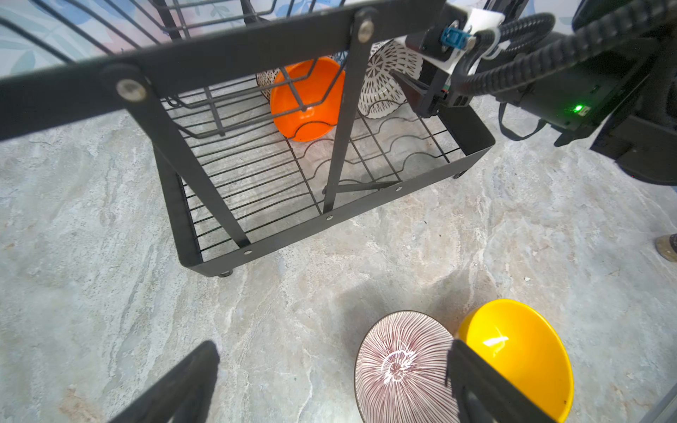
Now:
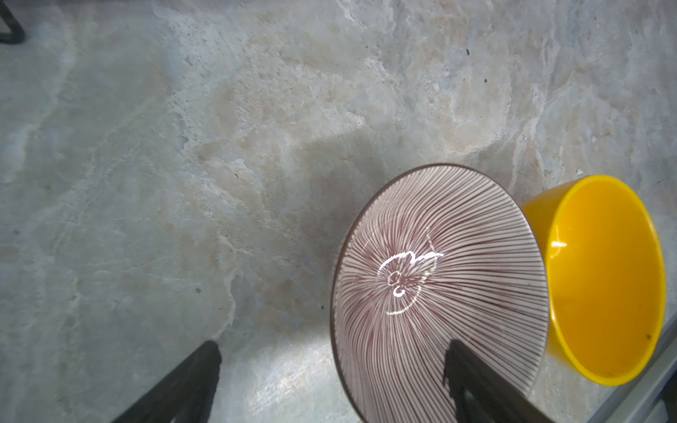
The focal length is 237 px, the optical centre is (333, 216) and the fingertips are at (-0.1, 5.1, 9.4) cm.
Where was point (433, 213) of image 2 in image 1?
[408, 329]
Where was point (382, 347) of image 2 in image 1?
[390, 411]
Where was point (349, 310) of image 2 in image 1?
[368, 388]
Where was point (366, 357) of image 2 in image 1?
[380, 418]
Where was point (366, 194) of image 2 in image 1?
[374, 317]
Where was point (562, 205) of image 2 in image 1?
[473, 321]
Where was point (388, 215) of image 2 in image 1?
[384, 332]
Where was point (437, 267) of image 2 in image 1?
[419, 359]
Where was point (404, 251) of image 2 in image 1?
[397, 350]
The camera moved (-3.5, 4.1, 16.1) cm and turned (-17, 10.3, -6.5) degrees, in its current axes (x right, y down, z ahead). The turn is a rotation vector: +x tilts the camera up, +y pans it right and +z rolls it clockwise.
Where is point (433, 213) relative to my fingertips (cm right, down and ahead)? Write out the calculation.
In image 1: (408, 329)
Lens distortion: small
Without the rotation = (408, 329) rotated by (17, -10.3, 6.5) degrees = (351, 253)
Shift in x = 351 − 433 = -82 px
Pixels from centre = 351 − 333 = 18 px
Depth = (focal length × move right − pixels from centre × move ahead) ÷ shift = (237 × (-3.5) − 18 × 16.1) ÷ (-82) = (-829.5 − 289.8) ÷ (-82) = -1119.3 ÷ (-82) = 13.6 cm
Right of the camera = (x − centre x) × depth ÷ focal length = (433 − 333) × 13.6 ÷ 237 = 5.7 cm
Down from the camera = (y − centre y) × depth ÷ focal length = (213 − 216) × 13.6 ÷ 237 = -0.2 cm
From the fingertips = (right, down, depth) − fingertips = (5.7, -0.2, 13.6) − (-0.1, 5.1, 9.4) = (5.8, -5.3, 4.2) cm
Between the fingers? no
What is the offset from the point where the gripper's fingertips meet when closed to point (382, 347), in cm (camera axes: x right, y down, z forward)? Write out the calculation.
In image 1: (390, 411)
Lens distortion: small
Without the rotation = (390, 411) rotated by (17, -10.3, 6.5) degrees = (326, 314)
Shift in x = 326 − 382 = -56 px
Pixels from centre = 326 − 333 = -7 px
Depth = (focal length × move right − pixels from centre × move ahead) ÷ shift = (237 × (-3.5) − (-7) × 16.1) ÷ (-56) = (-829.5 − (-112.7)) ÷ (-56) = -716.8 ÷ (-56) = 12.8 cm
Right of the camera ≈ 2.7 cm
Down from the camera ≈ 6.6 cm
From the fingertips = (right, down, depth) − fingertips = (2.7, 6.6, 12.8) − (-0.1, 5.1, 9.4) = (2.8, 1.5, 3.4) cm
Between the fingers? no
